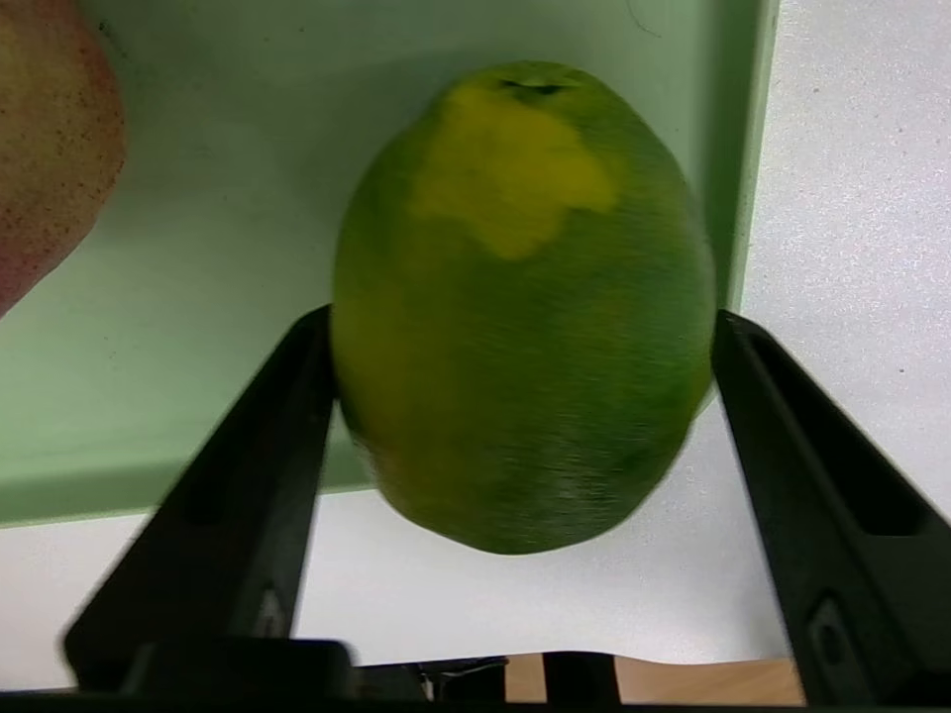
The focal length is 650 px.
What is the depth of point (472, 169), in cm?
9.1
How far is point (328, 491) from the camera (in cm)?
18.6
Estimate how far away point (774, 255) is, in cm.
14.6
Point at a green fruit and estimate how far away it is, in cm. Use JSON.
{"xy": [524, 280], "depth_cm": 8.8}
